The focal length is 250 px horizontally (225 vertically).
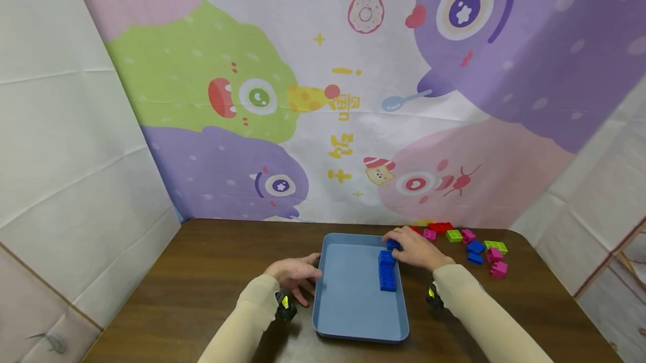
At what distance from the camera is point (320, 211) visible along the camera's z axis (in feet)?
2.384

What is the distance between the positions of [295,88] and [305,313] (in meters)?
0.512

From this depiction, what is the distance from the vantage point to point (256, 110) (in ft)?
1.732

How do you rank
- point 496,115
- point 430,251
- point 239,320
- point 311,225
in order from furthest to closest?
point 311,225
point 430,251
point 496,115
point 239,320

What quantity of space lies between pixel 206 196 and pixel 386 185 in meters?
0.494

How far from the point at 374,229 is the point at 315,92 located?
481 millimetres

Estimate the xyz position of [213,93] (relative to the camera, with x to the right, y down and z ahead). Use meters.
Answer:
(-0.223, -0.197, 0.507)

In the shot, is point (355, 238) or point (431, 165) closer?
point (431, 165)

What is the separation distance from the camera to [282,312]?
1.531 feet

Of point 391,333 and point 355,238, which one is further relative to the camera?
point 355,238

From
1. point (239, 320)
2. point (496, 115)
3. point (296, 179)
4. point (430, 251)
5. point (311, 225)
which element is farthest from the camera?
point (311, 225)

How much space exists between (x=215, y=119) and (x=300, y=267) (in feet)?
1.291

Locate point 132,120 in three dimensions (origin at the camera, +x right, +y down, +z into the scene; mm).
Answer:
(-403, -142, 530)

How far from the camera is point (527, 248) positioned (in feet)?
2.266

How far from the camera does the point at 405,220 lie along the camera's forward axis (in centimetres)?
73.9

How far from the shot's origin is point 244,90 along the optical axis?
504mm

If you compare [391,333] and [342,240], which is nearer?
[391,333]

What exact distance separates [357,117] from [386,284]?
1.372 ft

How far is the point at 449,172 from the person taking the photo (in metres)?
0.592

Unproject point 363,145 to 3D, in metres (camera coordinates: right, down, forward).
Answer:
(0.084, -0.089, 0.561)

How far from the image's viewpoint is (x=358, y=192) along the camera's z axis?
0.650 m

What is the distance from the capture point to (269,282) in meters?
0.457

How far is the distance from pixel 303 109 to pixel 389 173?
0.835 ft
